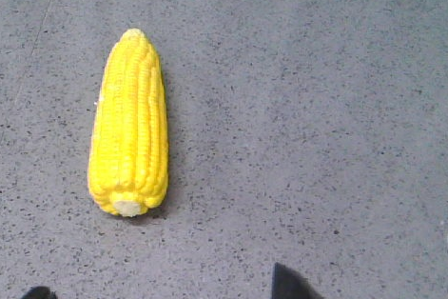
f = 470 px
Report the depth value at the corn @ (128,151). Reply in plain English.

Relative to the camera, the corn @ (128,151) sits at a depth of 28.4 cm.

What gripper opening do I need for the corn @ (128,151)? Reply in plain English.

The width across the corn @ (128,151) works out to 4.7 cm.

